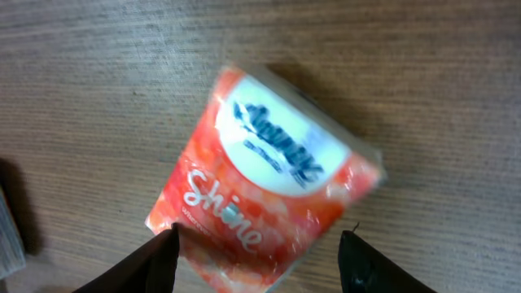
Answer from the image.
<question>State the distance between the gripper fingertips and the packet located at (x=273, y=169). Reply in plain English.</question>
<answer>Straight-line range from the fingertips to the packet located at (x=273, y=169): 3.2 cm.</answer>
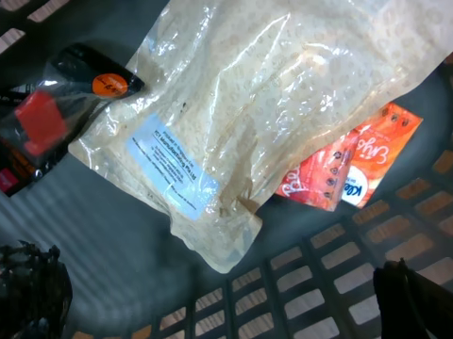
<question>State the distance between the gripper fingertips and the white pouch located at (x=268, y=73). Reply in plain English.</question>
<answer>Straight-line range from the fingertips to the white pouch located at (x=268, y=73): 12.3 cm.</answer>
